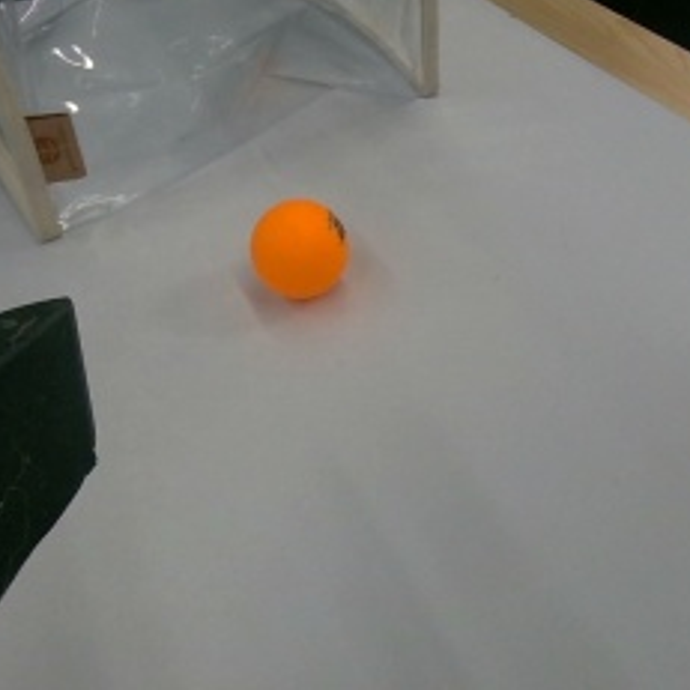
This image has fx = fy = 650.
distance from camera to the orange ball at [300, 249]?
10.0 inches.
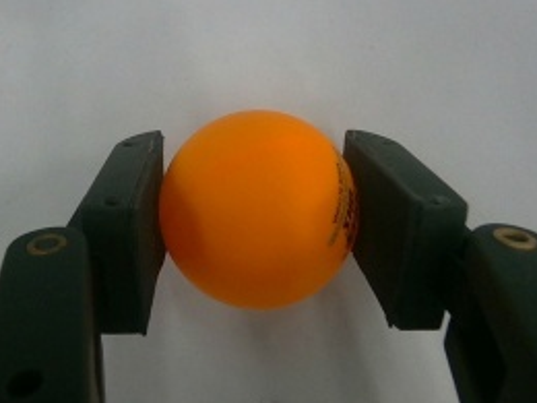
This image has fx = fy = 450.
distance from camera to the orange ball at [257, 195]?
3.3 inches.
